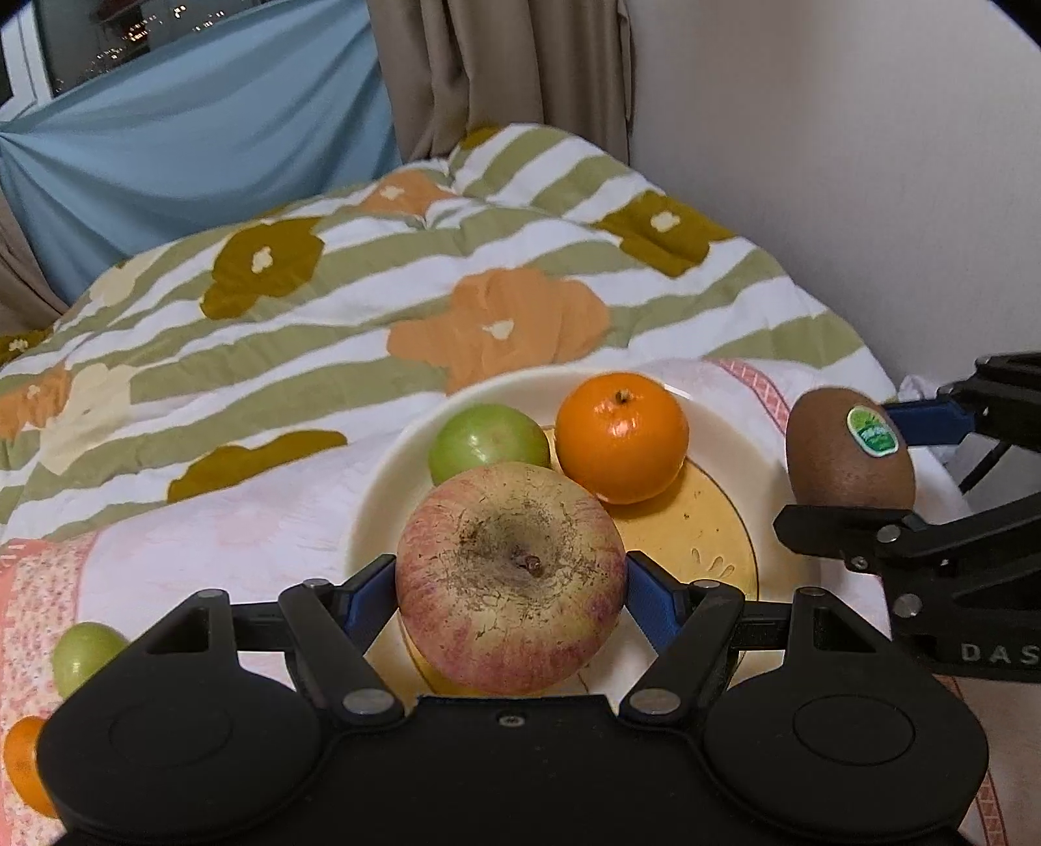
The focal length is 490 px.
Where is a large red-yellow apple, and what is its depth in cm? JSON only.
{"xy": [509, 577], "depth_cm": 12.3}
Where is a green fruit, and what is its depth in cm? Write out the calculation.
Location: (488, 443)
Edges: (429, 448), (543, 431)
Size in the image = sqrt((543 - 429)^2 + (448 - 431)^2) = 115 px
Actual size: about 5.1 cm
Distance = focal length * actual size / size in the image = 490 * 5.1 / 115 = 21.7 cm
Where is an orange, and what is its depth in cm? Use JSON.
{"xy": [622, 435], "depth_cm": 20.2}
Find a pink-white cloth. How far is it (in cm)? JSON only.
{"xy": [226, 514], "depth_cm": 24.8}
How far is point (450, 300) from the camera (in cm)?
65.8
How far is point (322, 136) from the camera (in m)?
1.058
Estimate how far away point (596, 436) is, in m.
0.205
